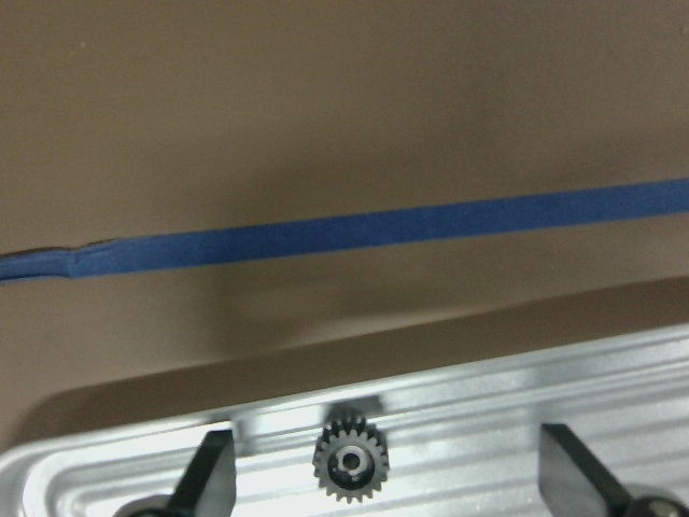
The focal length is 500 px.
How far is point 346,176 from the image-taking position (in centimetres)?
14.4

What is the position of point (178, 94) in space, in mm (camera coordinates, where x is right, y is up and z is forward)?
(-47, 46, 141)

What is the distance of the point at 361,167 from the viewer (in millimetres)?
143

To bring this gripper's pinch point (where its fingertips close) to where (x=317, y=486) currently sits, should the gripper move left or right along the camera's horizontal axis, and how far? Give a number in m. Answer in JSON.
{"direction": "left", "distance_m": 0.021}

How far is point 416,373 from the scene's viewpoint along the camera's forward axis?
14.3 cm

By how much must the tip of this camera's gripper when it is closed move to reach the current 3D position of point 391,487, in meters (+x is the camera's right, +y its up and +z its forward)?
(0.002, -0.012, -0.007)

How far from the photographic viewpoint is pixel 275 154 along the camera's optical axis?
0.469ft

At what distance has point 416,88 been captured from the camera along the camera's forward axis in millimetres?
141

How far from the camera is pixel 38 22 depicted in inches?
5.45

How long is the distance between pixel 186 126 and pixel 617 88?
12.2 centimetres

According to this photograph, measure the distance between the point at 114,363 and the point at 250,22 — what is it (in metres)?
0.107

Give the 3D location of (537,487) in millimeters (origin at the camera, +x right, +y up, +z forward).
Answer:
(57, -68, 148)

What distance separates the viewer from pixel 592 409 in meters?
0.150

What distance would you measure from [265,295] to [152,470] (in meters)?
0.063

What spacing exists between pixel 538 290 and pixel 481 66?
2.61 inches

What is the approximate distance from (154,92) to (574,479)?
0.150 metres

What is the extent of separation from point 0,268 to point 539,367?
161 mm

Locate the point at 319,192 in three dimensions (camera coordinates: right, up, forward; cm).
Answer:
(-0.8, 1.9, 14.4)

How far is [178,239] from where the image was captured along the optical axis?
0.145 metres

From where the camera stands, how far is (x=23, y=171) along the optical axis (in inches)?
5.63

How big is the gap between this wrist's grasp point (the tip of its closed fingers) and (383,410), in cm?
1.6
